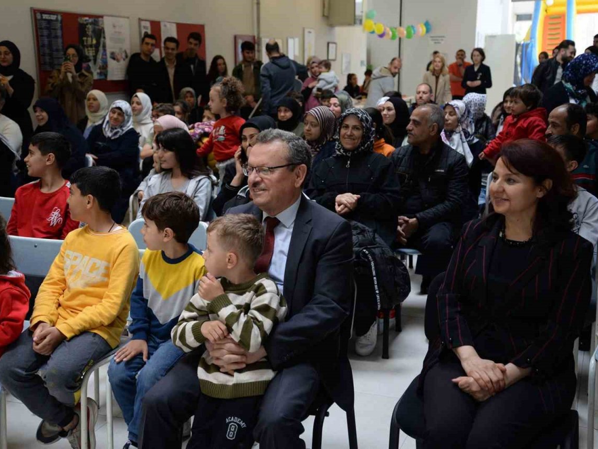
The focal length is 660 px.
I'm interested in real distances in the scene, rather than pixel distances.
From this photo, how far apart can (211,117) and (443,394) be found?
5268 mm

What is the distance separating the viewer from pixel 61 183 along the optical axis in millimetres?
3421

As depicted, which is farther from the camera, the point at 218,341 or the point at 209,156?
the point at 209,156

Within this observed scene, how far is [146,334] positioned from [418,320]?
2197 millimetres

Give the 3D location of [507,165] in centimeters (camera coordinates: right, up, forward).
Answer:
(70, 20, 222)

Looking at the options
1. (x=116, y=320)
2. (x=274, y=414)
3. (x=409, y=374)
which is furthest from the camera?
(x=409, y=374)

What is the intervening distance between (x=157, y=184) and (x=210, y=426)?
2.17m

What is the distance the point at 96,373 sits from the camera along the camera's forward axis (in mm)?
2760

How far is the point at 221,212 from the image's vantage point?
4.14 meters

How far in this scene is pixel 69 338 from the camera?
2.53 meters

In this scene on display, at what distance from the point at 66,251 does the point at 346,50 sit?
528 inches

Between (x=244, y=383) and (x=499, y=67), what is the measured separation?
48.4 feet

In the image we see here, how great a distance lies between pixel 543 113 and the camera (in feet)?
17.3

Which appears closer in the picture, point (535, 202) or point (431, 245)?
point (535, 202)

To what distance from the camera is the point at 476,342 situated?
7.22 ft

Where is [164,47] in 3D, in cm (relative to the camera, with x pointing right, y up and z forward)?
(-178, 234, 876)

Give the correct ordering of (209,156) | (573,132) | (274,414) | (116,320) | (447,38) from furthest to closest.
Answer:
(447,38) → (209,156) → (573,132) → (116,320) → (274,414)

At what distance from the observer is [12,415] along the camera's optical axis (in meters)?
3.06

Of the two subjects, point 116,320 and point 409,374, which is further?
point 409,374

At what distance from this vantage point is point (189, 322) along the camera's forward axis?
219 centimetres

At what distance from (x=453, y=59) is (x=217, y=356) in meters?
14.0

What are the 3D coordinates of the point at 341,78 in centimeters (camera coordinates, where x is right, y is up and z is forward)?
(96, 328, 1495)

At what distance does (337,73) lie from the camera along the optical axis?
14.7 metres
